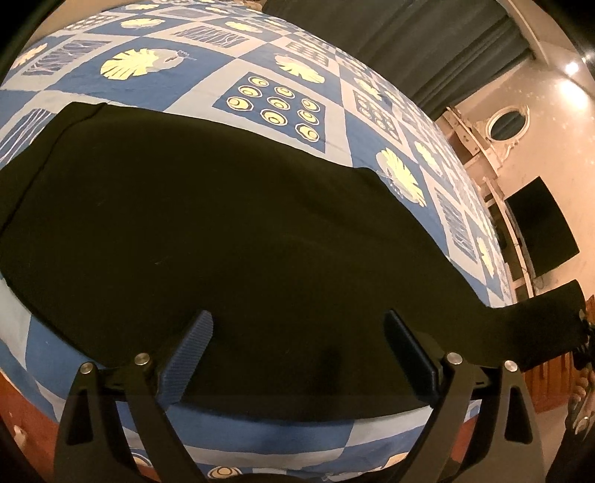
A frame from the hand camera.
**Question:** Checking: how far is the blue patterned bedspread at x=283, y=93 from my camera right now, in cm?
**Answer:** 28.9 centimetres

**Question:** Checking: how far is the spot at x=281, y=282 from my camera right now, in cm?
**Answer:** 13.6 centimetres

**Question:** Checking: how far is the spot at x=201, y=77 from my camera right now, in cm?
**Answer:** 21.9 centimetres

**Question:** Checking: how far is the spot at x=385, y=127 from my camera right now, in cm?
**Answer:** 45.8 centimetres

**Question:** Checking: how far is the spot at x=435, y=182 from my camera right now, in cm?
**Answer:** 46.9 centimetres

**Question:** Checking: how far is the spot at x=176, y=371 from my camera right now, in cm?
**Answer:** 6.5 centimetres

**Question:** Checking: how far is the spot at x=247, y=155 from my camera right now, in cm?
**Answer:** 16.0 centimetres

